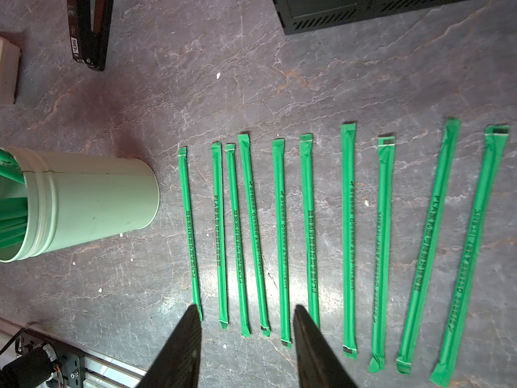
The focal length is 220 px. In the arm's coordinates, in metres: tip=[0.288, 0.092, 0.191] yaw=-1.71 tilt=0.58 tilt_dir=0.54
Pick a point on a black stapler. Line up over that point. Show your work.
Black stapler: pixel (88, 35)
Going straight down, the gripper lands at: (307, 236)
Error right in the image ≈ -0.323 m
Error up in the image ≈ 0.271 m
Image right, in the arm's axes = (cos(yaw), sin(yaw)) = (cos(-1.71), sin(-1.71)) = (-0.139, -0.990)
Image up, in the arm's axes = (-sin(yaw), cos(yaw)) = (0.990, -0.139)
Move = error right × image right + error up × image up = -0.323 × (-0.139, -0.990) + 0.271 × (0.990, -0.139) = (0.313, 0.282) m
New position = tip + move = (0.288, 0.092) + (0.313, 0.282) = (0.601, 0.374) m
Length of the move = √(0.313² + 0.282²) = 0.421 m
Lined up before moving (within 0.02 m)? 0.421 ≥ 0.02, so no
